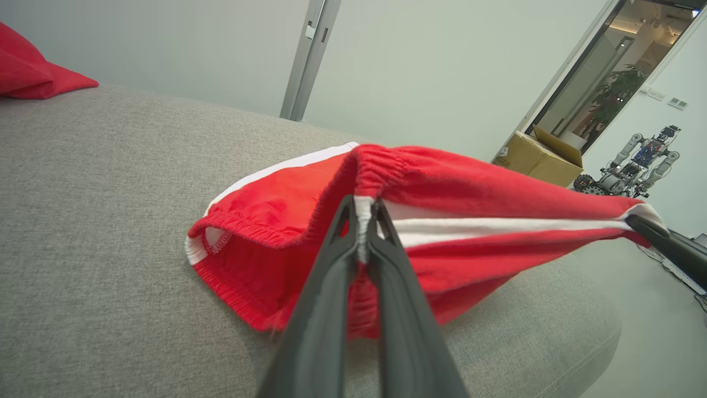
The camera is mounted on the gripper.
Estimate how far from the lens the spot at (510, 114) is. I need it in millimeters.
1073 mm
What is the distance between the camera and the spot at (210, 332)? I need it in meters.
0.16 m
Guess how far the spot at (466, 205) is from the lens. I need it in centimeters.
14 cm
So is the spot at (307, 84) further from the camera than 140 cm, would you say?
nope
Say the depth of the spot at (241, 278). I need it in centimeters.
18 cm
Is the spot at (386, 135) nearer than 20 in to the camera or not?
nope
